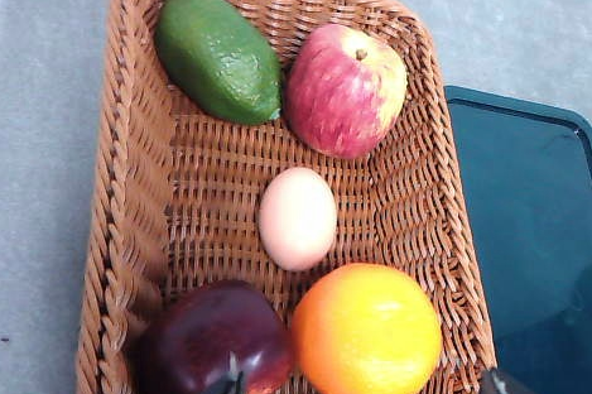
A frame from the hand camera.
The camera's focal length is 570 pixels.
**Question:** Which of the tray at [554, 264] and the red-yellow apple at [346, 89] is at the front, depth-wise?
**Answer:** red-yellow apple

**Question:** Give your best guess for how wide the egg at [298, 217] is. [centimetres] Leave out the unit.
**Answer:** 4.2

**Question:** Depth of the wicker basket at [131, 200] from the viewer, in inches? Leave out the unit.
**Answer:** 10.7

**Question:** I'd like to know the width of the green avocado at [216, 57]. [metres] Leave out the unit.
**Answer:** 0.055

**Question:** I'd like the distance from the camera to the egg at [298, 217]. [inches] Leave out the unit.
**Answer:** 12.1

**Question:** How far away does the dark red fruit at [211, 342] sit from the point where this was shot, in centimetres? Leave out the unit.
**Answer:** 24.2

